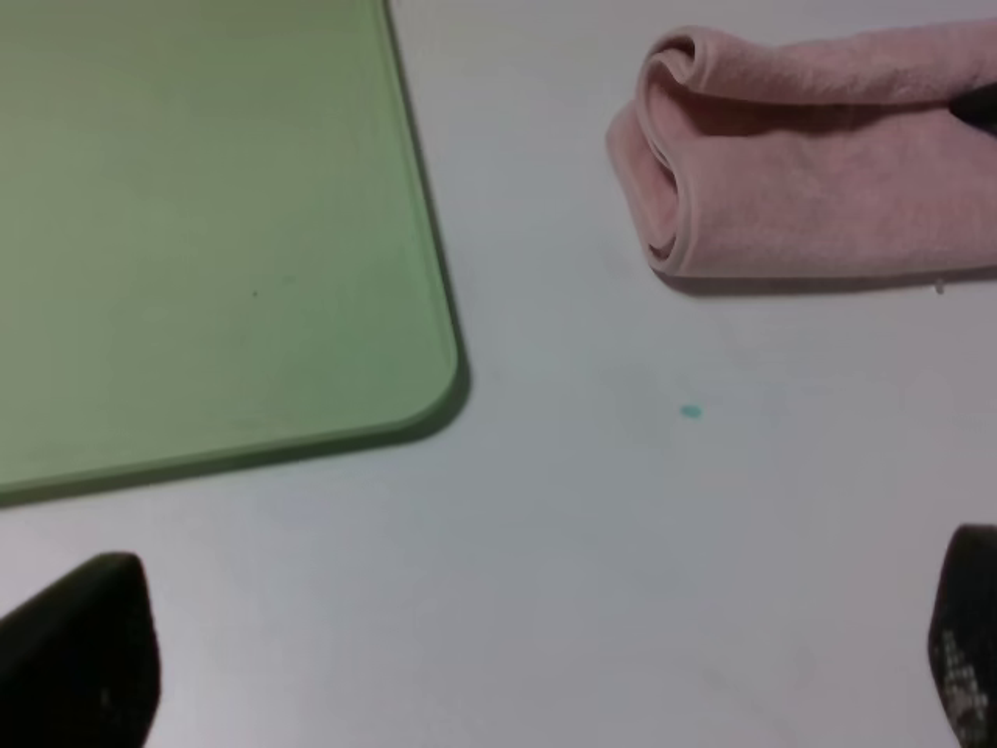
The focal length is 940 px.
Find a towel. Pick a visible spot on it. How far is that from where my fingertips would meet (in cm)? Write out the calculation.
Where the fingertips would meet: pixel (532, 609), depth: about 12.4 cm
Towel: pixel (812, 159), depth: about 39.2 cm
Forward = object depth - fingertip depth = 39.2 - 12.4 = 26.8 cm
Right of the fingertips: about 12.2 cm
Down from the fingertips: about -12.1 cm
Distance = sqrt(forward^2 + right^2 + down^2) = sqrt(26.8^2 + 12.2^2 + (-12.1)^2) = 31.8 cm
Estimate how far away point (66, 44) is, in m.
0.432
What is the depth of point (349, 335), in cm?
36.6
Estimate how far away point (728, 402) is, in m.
0.363
